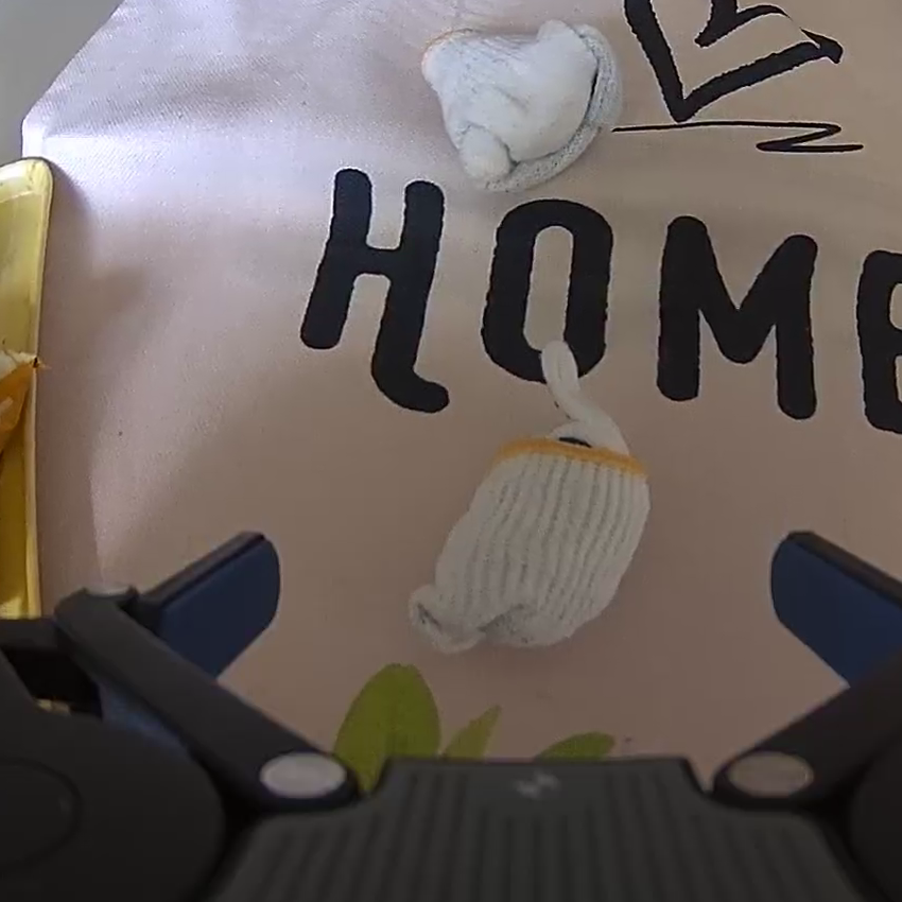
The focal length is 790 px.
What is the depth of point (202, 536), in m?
0.248
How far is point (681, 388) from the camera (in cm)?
29.1
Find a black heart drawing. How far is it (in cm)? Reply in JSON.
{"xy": [713, 45], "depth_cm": 34.1}
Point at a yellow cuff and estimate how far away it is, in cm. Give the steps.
Location: (574, 464)
Edge pixels: (502, 447), (641, 463)
Size in the image = √((641 − 502)² + (463 − 447)²) = 140 px
Actual size ≈ 4.2 cm
Depth = focal length × actual size ÷ size in the image = 790 × 4.2 ÷ 140 = 23.7 cm
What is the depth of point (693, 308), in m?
0.308
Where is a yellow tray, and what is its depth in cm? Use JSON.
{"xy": [18, 221], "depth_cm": 29.8}
